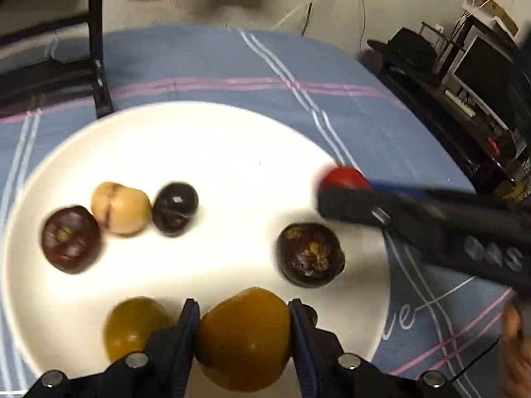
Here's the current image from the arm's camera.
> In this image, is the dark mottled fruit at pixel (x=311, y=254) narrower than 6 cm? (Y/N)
Y.
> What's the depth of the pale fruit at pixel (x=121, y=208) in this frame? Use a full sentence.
From the viewpoint of this photo, the pale fruit at pixel (x=121, y=208) is 15.9 cm away.
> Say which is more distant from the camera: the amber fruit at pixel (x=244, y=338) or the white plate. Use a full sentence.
Of the amber fruit at pixel (x=244, y=338) and the white plate, the more distant from the viewpoint is the white plate.
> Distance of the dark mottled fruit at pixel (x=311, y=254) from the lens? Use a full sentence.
The dark mottled fruit at pixel (x=311, y=254) has a depth from the camera of 17.9 cm.
